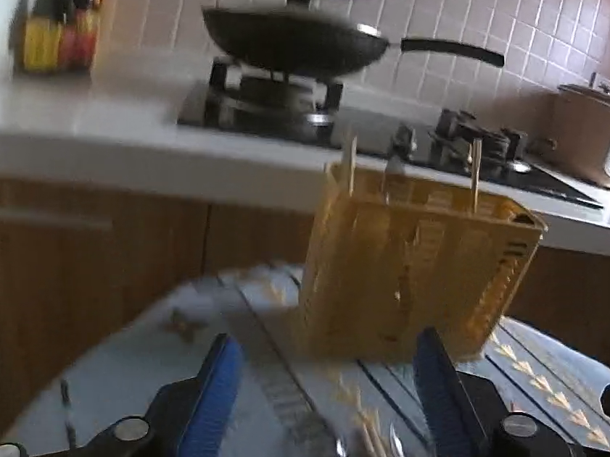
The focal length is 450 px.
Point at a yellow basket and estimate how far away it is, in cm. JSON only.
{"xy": [405, 254], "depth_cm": 32.6}
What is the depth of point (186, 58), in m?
0.89
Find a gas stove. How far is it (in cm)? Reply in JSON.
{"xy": [240, 101], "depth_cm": 65.3}
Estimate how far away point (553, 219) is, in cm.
56.5
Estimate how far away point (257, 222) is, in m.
0.48
